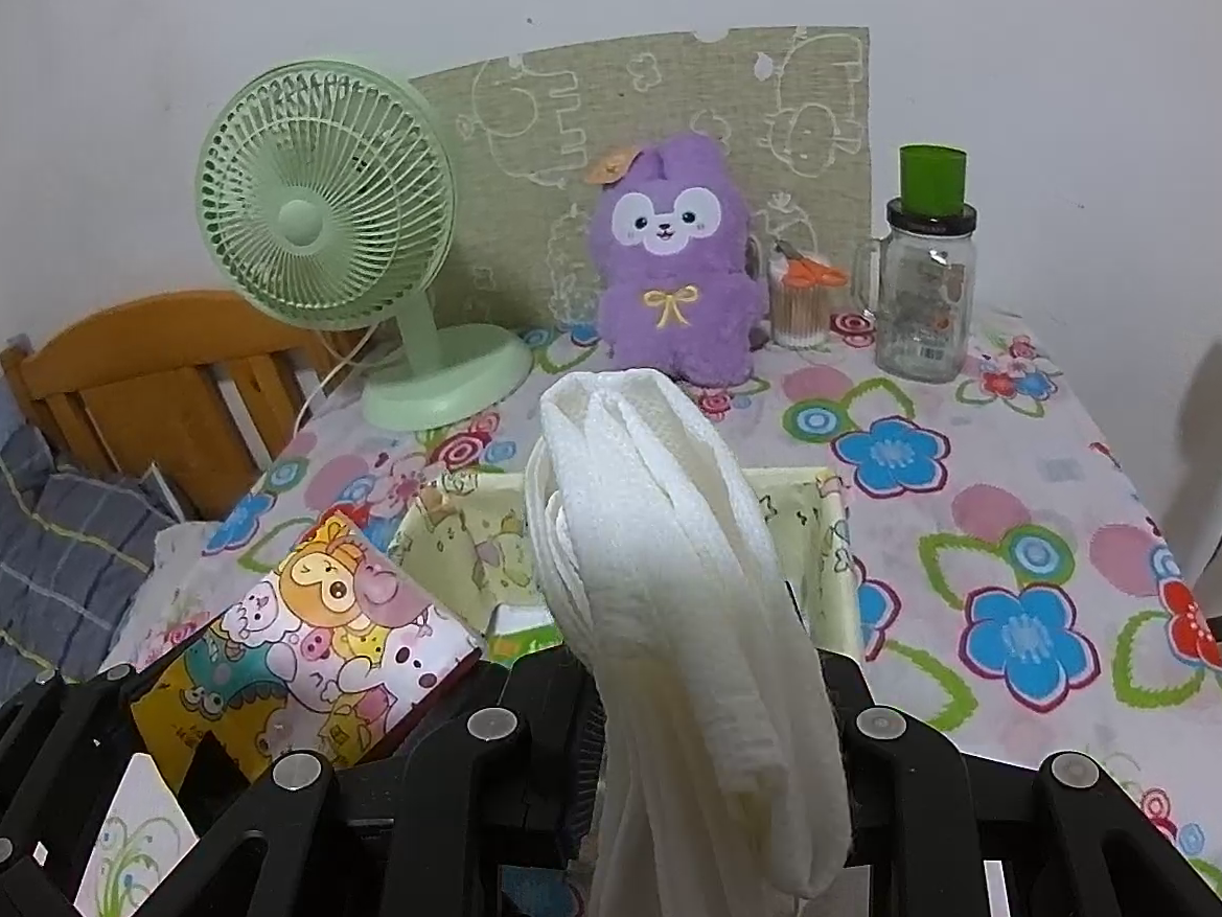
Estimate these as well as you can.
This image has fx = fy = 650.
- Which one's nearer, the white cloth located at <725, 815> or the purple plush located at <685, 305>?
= white cloth
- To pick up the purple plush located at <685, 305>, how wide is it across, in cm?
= 11.9
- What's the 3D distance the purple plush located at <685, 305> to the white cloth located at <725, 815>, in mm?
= 461
